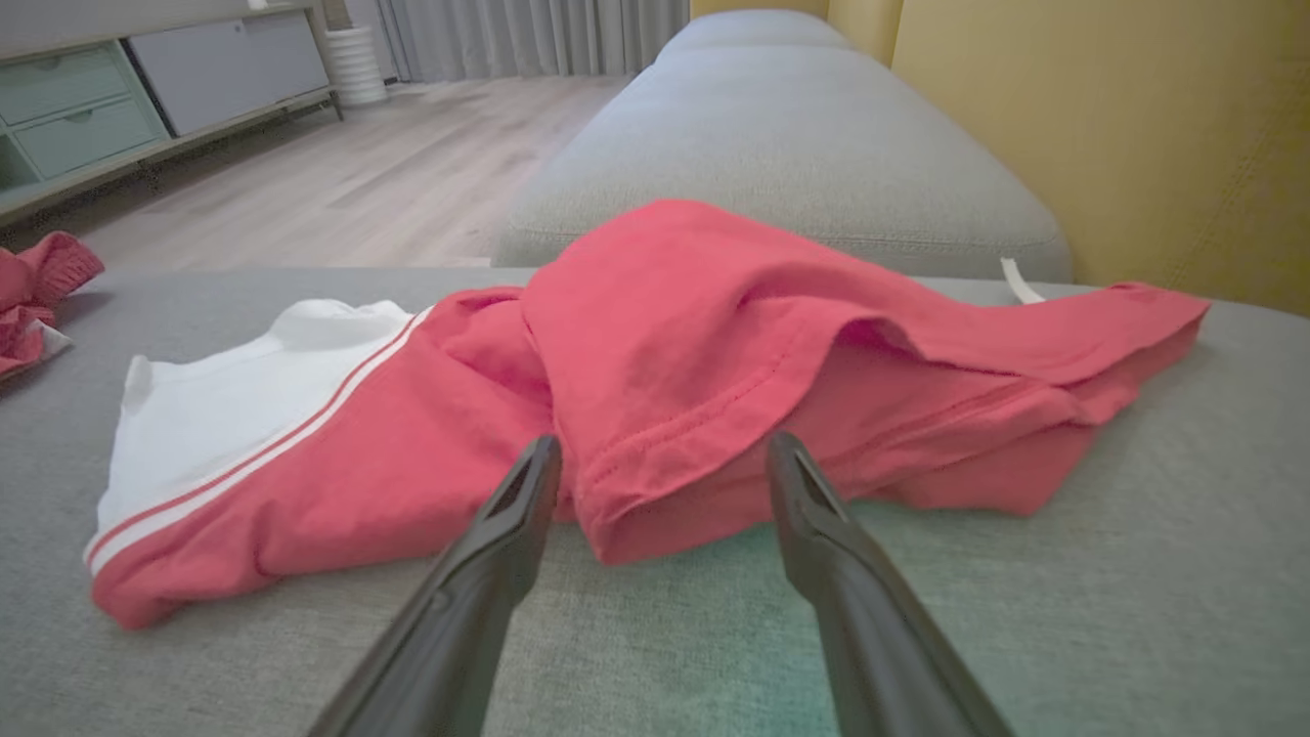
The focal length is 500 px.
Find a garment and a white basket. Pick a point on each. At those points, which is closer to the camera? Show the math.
Garment: pixel (315, 448), depth ≈ 16.3 cm
White basket: pixel (356, 73), depth ≈ 256.7 cm
Compare the depths: 16.3 < 256.7
Closer: garment
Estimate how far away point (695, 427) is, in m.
0.13
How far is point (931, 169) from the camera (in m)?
0.48
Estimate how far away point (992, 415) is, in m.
0.14
